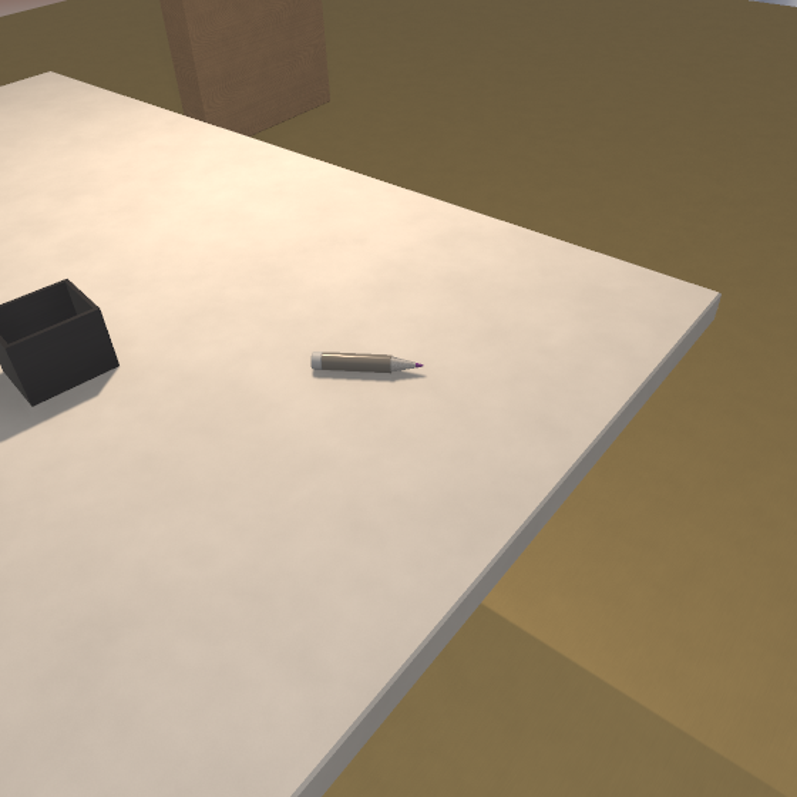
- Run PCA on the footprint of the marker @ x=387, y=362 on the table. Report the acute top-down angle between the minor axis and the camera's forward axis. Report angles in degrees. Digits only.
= 6
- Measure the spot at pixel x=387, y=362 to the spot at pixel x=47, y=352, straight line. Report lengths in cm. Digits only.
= 25
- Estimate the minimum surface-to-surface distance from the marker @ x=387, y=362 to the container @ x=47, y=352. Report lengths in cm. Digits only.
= 15
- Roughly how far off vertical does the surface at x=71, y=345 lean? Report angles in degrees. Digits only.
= 0
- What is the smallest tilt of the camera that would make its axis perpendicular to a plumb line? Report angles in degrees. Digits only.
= 41
